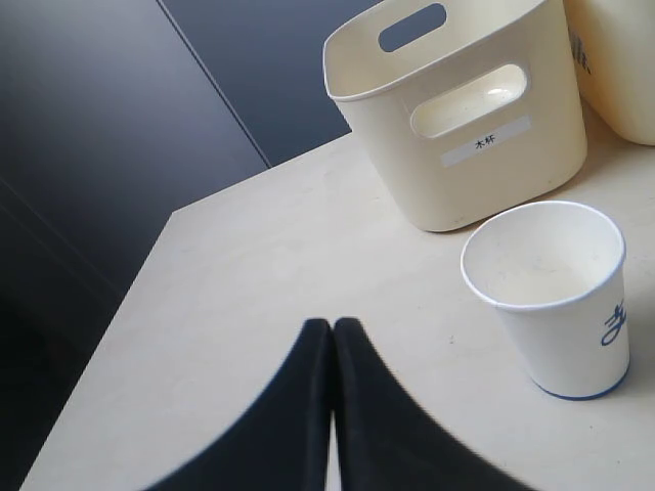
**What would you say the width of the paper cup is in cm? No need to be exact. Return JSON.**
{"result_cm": 7}

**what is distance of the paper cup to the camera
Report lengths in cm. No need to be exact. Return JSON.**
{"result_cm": 30}

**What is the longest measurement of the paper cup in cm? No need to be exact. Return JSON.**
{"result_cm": 11}

